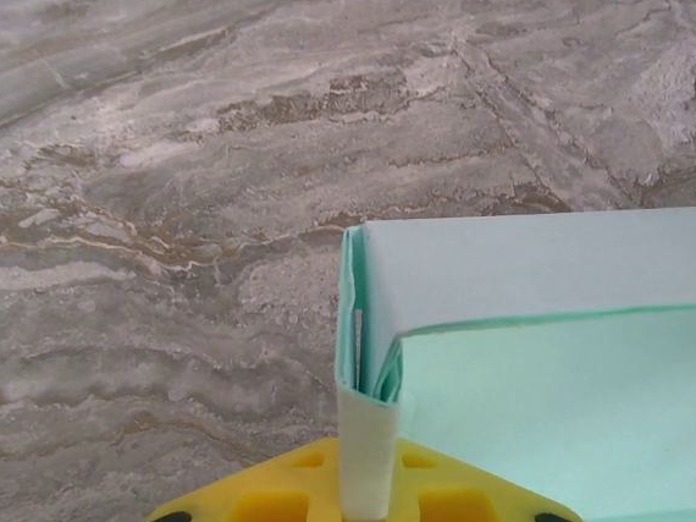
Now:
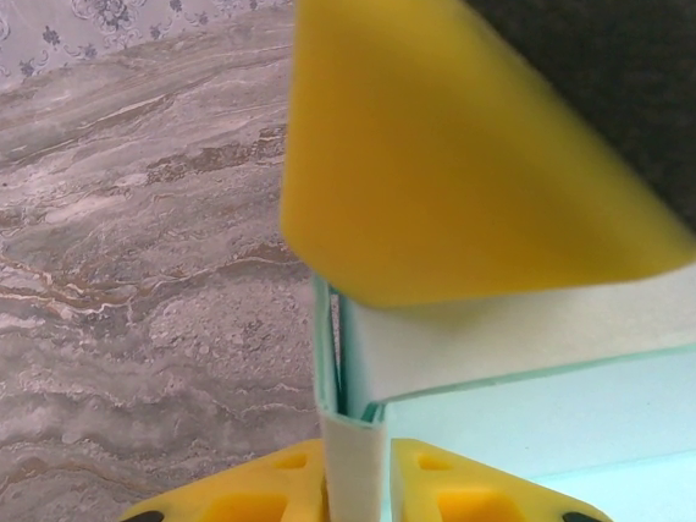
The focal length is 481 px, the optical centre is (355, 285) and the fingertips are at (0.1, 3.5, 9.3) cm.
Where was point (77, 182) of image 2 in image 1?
[147, 122]
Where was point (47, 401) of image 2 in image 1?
[148, 357]
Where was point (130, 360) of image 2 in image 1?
[223, 322]
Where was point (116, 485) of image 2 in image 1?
[224, 445]
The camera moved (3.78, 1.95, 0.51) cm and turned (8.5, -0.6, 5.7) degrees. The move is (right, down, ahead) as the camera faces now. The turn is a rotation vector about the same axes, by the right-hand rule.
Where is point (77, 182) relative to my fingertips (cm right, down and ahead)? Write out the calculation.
In image 1: (147, 122)
Lens distortion: small
Without the rotation = (147, 122) rotated by (-8.5, 0.6, -5.7) degrees = (149, 219)
Shift in x = 149 - 77 = 72 px
Pixels from centre = 149 - 355 = -206 px
Depth = (focal length · move right - pixels from centre · move ahead) / shift = (481 · 3.78 - (-206) · 0.51) / 72 = (1818.18 - (-105.06)) / 72 = 1923.24 / 72 = 26.7 cm
Right of the camera ≈ -15.6 cm
Down from the camera ≈ -5.8 cm
Offset = (right, down, depth) - fingertips = (-15.6, -5.8, 26.7) - (0.1, 3.5, 9.3) = (-15.7, -9.3, 17.4) cm
Between the fingers? no
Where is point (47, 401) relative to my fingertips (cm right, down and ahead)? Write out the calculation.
In image 1: (148, 357)
Lens distortion: small
Without the rotation = (148, 357) rotated by (-8.5, 0.6, -5.7) degrees = (158, 453)
Shift in x = 158 - 47 = 111 px
Pixels from centre = 158 - 355 = -197 px
Depth = (focal length · move right - pixels from centre · move ahead) / shift = (481 · 3.78 - (-197) · 0.51) / 111 = (1818.18 - (-100.47)) / 111 = 1918.65 / 111 = 17.3 cm
Right of the camera = (x - centre x) · depth / focal length = (47 - 355) · 17.3 / 481 = -11.1 cm
Down from the camera = (y - centre y) · depth / focal length = (401 - 285) · 17.3 / 481 = 4.2 cm
Offset = (right, down, depth) - fingertips = (-11.1, 4.2, 17.3) - (0.1, 3.5, 9.3) = (-11.2, 0.7, 8.0) cm
Between the fingers? no
